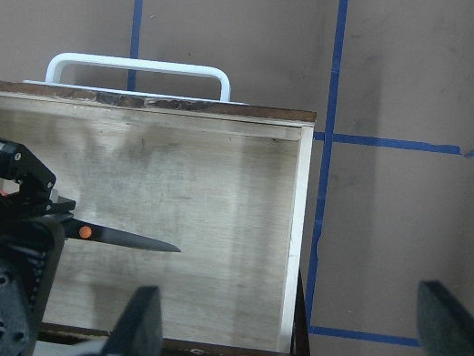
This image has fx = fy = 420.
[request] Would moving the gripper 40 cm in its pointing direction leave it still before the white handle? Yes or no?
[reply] No.
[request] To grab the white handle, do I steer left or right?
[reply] Left.
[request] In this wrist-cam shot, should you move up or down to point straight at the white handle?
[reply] Up.
